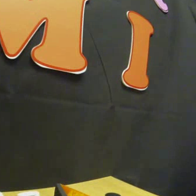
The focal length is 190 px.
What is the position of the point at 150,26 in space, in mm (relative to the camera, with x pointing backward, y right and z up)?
(-840, 300, 382)

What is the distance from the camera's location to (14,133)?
0.426 meters

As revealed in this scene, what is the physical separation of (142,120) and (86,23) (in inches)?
20.25

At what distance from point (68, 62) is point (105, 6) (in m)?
0.317

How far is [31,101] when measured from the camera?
453 mm

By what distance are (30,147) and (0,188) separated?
0.168m

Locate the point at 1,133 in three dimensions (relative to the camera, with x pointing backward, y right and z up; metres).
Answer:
(-0.401, -0.232, -0.100)

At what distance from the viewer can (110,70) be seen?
0.638 meters

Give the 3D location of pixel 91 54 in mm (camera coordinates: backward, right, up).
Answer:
(-570, -14, 151)

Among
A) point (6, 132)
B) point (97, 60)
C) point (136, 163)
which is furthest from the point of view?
point (136, 163)

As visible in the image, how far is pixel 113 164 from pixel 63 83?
456 millimetres

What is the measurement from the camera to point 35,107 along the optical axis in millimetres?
463

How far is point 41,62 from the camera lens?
1.485ft

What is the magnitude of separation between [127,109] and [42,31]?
0.459 meters

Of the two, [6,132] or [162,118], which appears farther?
[162,118]

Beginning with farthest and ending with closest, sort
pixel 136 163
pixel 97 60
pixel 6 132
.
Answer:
pixel 136 163
pixel 97 60
pixel 6 132

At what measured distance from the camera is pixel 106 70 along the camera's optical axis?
0.626 m

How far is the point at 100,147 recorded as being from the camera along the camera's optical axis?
2.169ft

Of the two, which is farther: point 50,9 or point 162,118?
point 162,118

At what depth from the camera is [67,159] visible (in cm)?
56.0

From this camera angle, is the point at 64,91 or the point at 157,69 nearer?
the point at 64,91

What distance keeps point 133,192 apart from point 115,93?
0.438m

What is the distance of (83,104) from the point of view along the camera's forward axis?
57.5 cm
